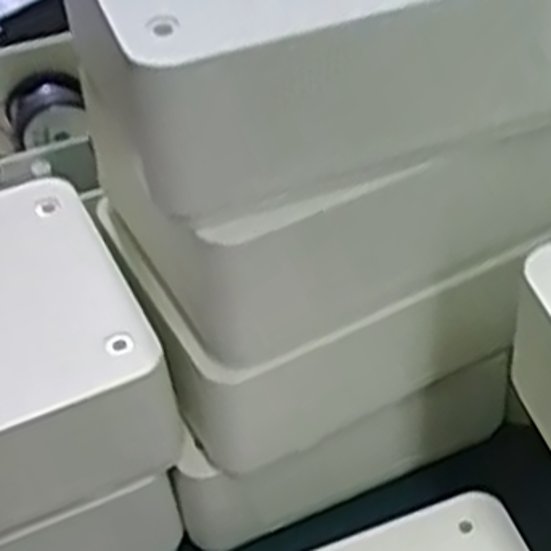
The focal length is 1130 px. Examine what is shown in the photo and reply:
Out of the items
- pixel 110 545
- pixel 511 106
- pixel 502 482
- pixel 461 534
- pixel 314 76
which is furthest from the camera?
pixel 502 482

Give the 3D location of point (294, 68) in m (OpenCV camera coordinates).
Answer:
(0.005, -0.053, 0.295)

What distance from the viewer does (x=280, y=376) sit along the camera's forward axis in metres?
0.367

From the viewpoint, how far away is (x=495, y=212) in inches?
14.41

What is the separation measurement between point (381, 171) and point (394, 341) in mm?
78

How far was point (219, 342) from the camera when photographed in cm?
34.3

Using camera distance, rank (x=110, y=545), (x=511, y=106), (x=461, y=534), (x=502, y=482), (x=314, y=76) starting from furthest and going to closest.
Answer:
(x=502, y=482)
(x=110, y=545)
(x=461, y=534)
(x=511, y=106)
(x=314, y=76)

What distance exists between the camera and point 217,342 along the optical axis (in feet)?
1.127

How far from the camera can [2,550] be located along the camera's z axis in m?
0.388

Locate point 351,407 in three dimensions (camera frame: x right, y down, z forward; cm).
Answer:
(2.7, 4.6, 39.7)

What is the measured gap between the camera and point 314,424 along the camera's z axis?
39.5cm

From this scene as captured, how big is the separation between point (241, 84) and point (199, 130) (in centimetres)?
1.7

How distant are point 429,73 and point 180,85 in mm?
68

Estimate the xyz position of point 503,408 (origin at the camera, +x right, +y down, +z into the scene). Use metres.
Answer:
(0.094, 0.055, 0.459)

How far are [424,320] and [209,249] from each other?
9.4 centimetres

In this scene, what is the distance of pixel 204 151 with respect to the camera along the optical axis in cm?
30.4

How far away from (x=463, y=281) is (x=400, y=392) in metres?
0.051

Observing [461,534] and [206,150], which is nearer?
[206,150]

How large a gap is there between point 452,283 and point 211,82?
0.420 ft

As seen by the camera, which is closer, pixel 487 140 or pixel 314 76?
pixel 314 76

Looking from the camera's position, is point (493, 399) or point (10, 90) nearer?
point (493, 399)

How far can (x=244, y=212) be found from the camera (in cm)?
32.2

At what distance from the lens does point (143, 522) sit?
412 mm
